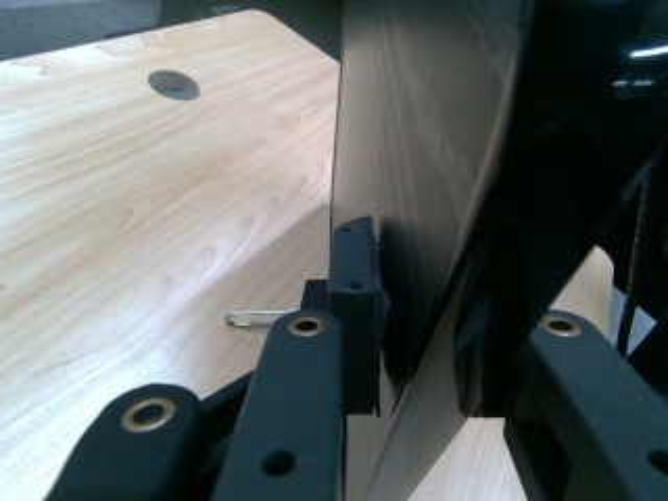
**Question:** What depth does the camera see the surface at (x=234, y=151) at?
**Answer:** 43.1 cm.

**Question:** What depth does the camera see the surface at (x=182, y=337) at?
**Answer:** 29.9 cm.

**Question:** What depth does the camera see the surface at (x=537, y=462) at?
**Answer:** 6.7 cm.

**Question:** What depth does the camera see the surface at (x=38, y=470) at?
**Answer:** 22.9 cm.

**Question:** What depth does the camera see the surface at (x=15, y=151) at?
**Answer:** 34.4 cm.

